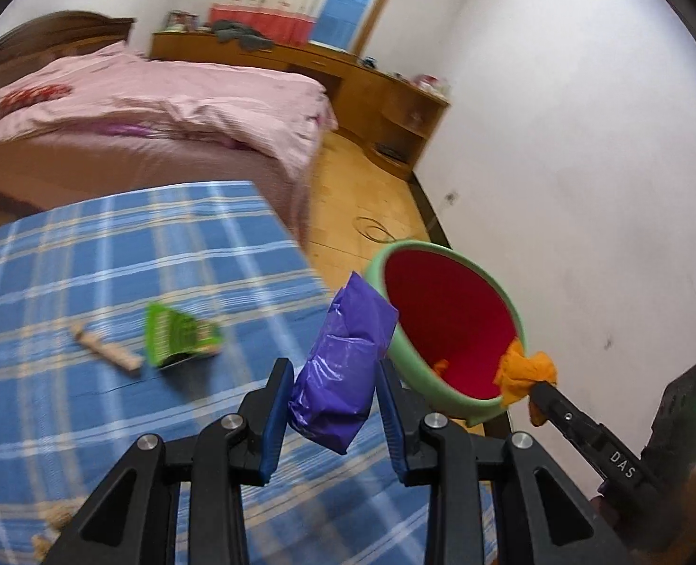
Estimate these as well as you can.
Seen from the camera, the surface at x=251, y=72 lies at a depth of 1486 millimetres.
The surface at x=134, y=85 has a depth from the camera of 833 millimetres.
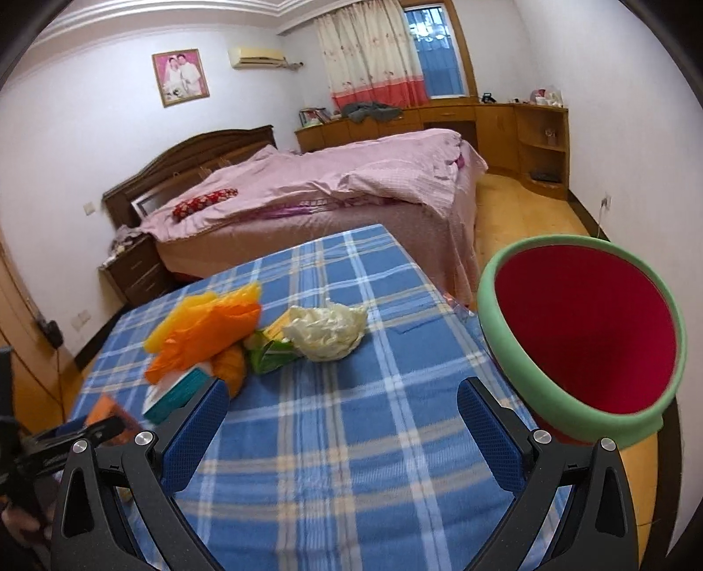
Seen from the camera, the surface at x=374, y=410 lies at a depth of 180 millimetres.
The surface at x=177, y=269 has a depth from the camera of 1547 millimetres.
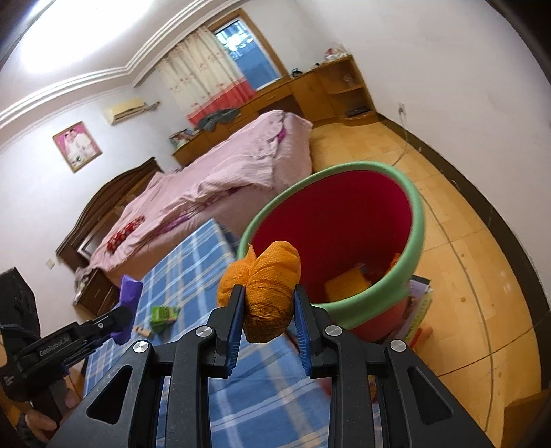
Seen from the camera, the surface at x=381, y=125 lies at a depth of 1779 millimetres.
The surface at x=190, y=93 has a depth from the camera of 2817 millimetres.
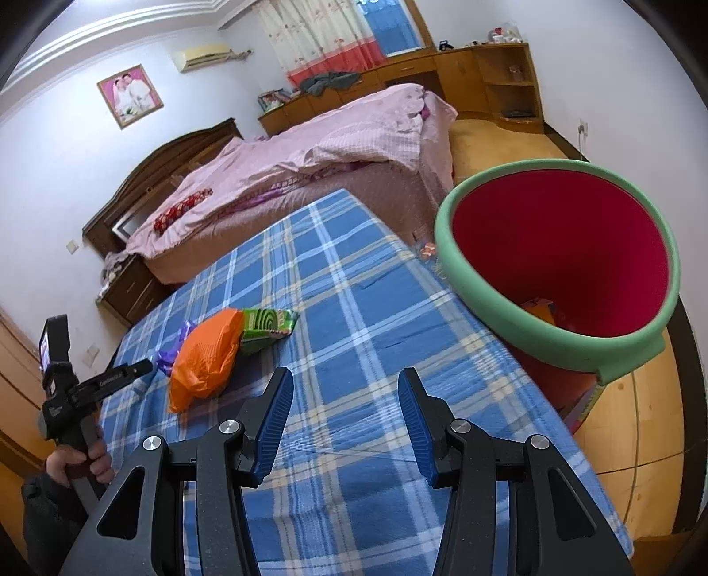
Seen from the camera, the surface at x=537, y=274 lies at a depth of 319 millimetres.
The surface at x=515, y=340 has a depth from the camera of 148 millimetres.
